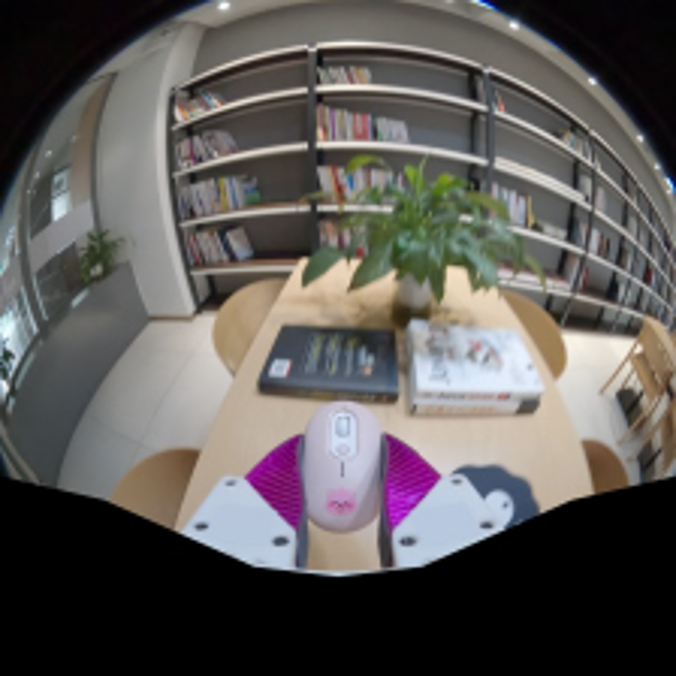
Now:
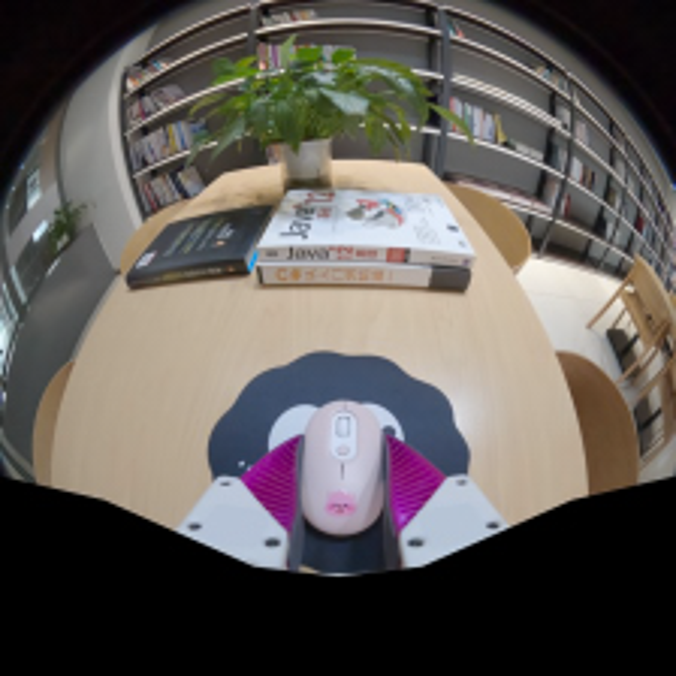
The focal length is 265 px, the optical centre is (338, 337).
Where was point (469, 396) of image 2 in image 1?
[538, 480]
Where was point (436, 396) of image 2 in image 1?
[522, 483]
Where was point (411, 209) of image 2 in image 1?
[503, 350]
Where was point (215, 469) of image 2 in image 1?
hidden
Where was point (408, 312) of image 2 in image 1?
[506, 433]
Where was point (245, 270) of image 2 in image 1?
[396, 399]
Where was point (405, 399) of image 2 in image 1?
[511, 487]
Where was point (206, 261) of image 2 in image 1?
[362, 389]
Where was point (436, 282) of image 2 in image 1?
[520, 409]
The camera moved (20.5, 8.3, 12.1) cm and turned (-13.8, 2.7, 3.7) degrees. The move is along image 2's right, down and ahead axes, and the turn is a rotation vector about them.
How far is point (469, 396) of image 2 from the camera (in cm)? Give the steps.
Match in image 1: (538, 480)
Lens distortion: too large to triangulate
Depth by eye: about 22.5 cm
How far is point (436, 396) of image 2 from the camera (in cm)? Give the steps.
Match in image 1: (522, 483)
Lens distortion: too large to triangulate
Depth by eye: about 22.4 cm
